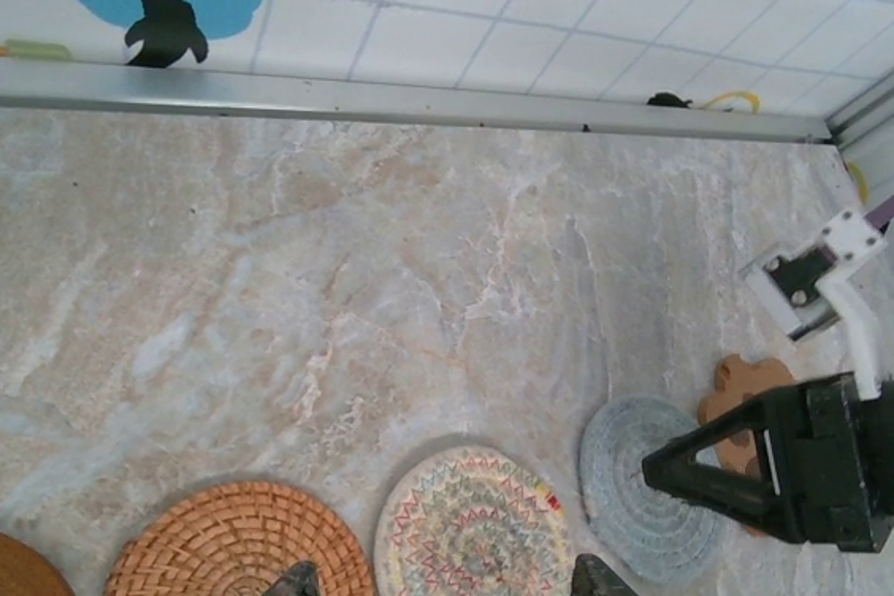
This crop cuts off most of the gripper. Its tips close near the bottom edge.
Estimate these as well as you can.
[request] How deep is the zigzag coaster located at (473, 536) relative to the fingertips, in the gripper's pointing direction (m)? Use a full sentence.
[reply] The zigzag coaster located at (473, 536) lies ahead of the gripper tips, along the gripper axis, by 0.16 metres.
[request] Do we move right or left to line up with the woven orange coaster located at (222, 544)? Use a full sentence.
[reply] The side of the gripper that the woven orange coaster located at (222, 544) is on is the left.
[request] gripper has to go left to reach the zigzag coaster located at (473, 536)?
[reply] no
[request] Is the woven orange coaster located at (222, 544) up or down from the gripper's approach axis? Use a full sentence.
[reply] In the gripper's own frame, pointing straight at the woven orange coaster located at (222, 544) requires the gripper to move down.
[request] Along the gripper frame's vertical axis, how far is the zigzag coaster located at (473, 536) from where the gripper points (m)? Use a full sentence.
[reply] In the end effector's frame, the vertical correction needed to align with the zigzag coaster located at (473, 536) is 0.13 metres down.
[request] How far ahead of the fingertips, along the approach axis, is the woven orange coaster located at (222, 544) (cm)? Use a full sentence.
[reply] The fingertips would come level with the woven orange coaster located at (222, 544) after a forward move of 12 centimetres.
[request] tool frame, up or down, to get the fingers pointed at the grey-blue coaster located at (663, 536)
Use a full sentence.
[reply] In the gripper frame, the vertical direction toward the grey-blue coaster located at (663, 536) is down.
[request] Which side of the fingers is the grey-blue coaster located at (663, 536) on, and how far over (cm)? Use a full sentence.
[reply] I need to move sideways to line up with the grey-blue coaster located at (663, 536), and the move is 12 centimetres to the right.
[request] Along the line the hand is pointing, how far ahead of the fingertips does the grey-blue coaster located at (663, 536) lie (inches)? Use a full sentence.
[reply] Moving straight along its axis, the tool tip reaches the level of the grey-blue coaster located at (663, 536) after 8 inches.
